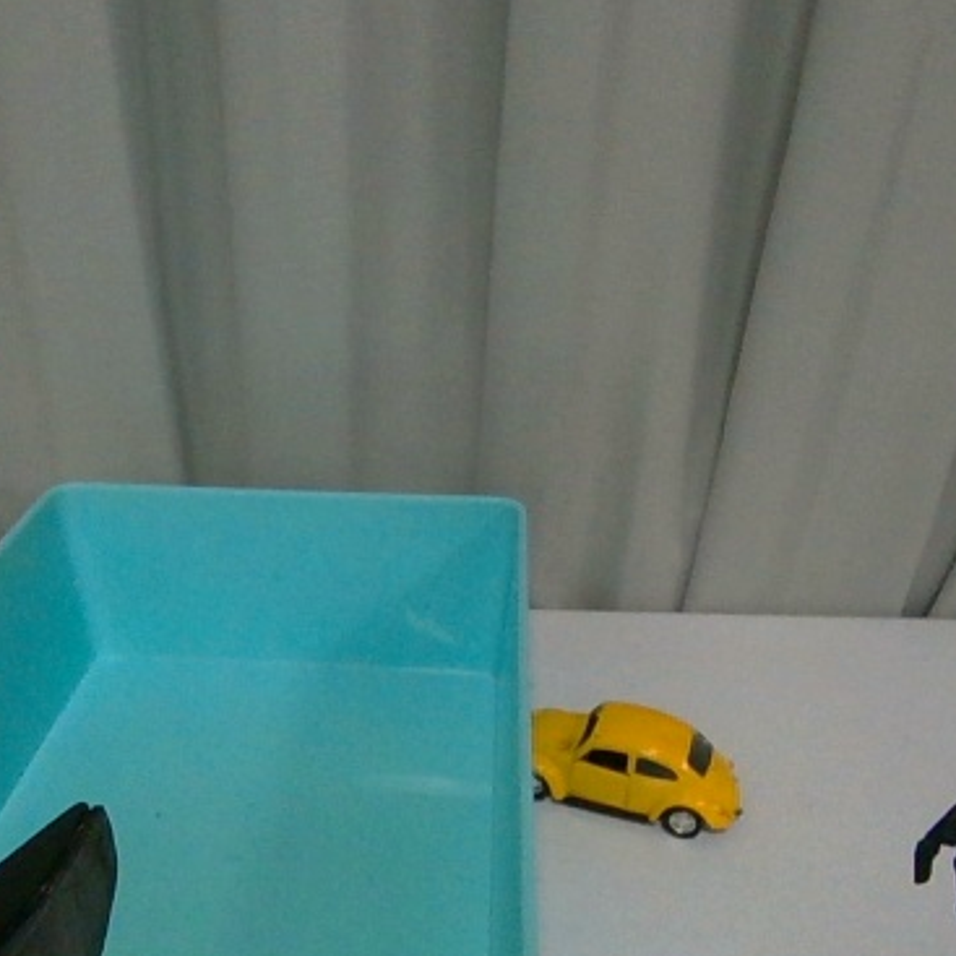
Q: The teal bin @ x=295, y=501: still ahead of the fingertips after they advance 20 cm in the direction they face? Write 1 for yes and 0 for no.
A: 1
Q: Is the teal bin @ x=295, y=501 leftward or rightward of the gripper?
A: left
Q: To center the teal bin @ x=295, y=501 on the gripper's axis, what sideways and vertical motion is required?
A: left by 7.0 cm, down by 14.8 cm
